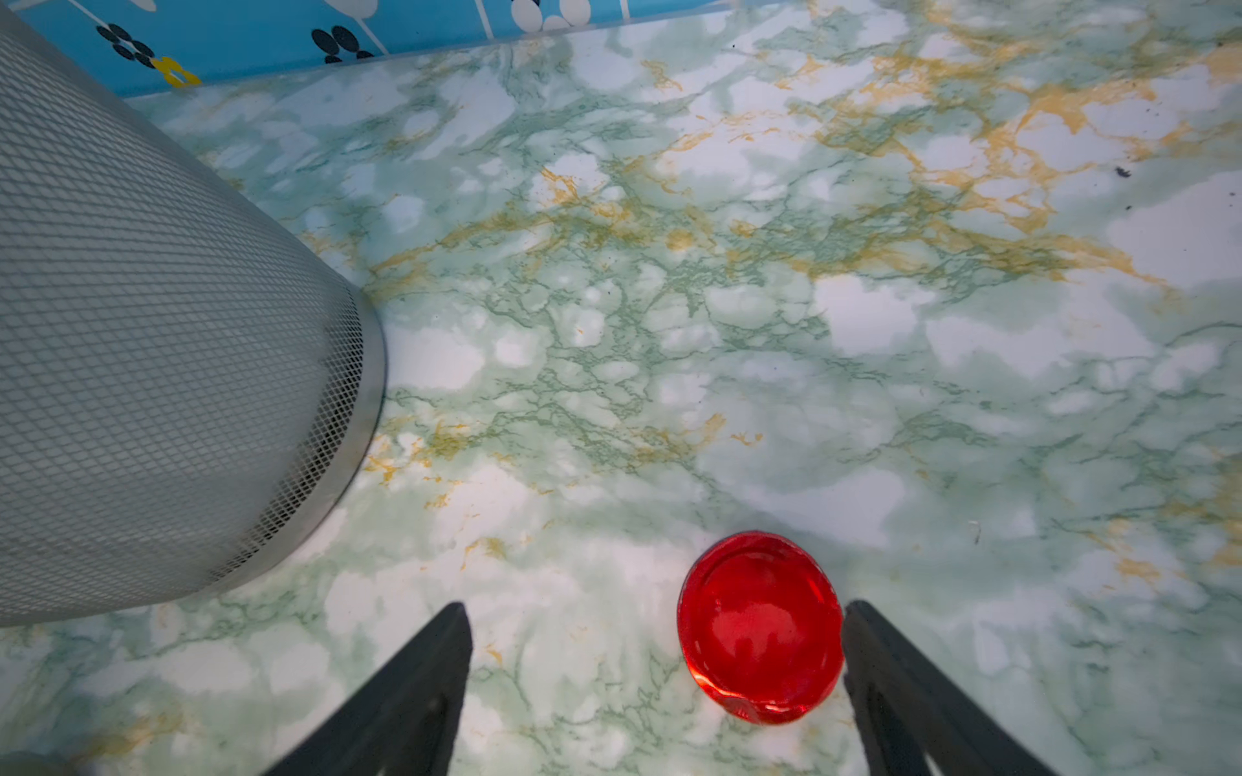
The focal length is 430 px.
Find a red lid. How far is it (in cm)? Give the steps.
Position in the image: (757, 607)
Endpoints: (688, 665), (834, 592)
Span in the image = √((834 − 688)² + (665 − 592)²) = 163 px
Actual span ≈ 6.0 cm
Depth = focal length × actual span ÷ span in the image = 430 × 6.0 ÷ 163 = 15.8 cm
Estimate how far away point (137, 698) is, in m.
0.21
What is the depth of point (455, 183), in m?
0.29
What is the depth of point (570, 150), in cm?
28.5
